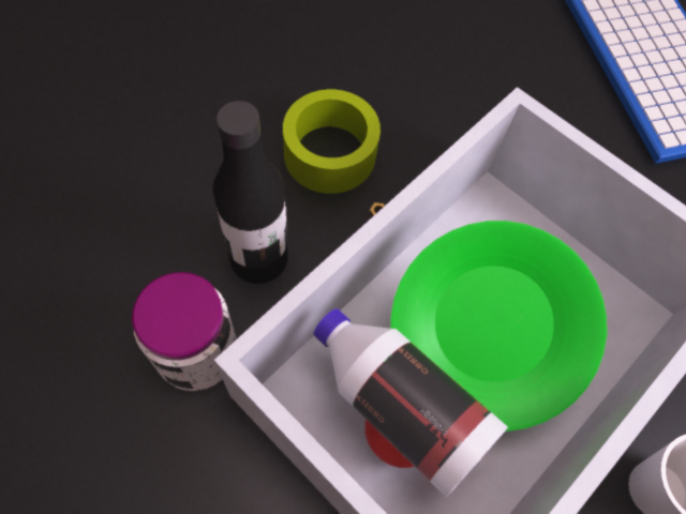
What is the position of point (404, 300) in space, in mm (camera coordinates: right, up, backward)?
(51, -37, -543)

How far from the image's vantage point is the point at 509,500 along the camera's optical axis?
1.866 feet

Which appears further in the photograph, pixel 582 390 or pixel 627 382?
pixel 627 382

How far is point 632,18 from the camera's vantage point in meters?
0.81

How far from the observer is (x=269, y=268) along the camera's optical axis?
62.0 cm

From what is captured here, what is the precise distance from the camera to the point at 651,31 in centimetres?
79.8

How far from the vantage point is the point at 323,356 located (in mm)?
615

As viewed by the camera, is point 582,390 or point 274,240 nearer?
point 582,390

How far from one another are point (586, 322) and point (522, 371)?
0.07 m

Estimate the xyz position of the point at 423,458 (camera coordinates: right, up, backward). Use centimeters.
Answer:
(5.7, -14.4, -45.9)

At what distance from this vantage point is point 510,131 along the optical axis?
0.65m

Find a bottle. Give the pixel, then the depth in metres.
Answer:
[409,399], 0.464 metres

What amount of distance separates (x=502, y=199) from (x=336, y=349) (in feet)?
0.97

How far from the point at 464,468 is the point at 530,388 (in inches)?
5.05

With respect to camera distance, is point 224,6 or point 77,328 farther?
point 224,6

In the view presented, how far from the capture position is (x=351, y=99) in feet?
2.27

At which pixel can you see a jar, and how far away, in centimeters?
(182, 329), 50.9 centimeters

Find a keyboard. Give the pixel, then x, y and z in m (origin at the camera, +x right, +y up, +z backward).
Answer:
(666, 77), at (0.375, 0.209, -0.768)

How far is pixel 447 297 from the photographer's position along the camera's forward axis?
553 millimetres

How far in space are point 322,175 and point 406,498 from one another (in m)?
0.32
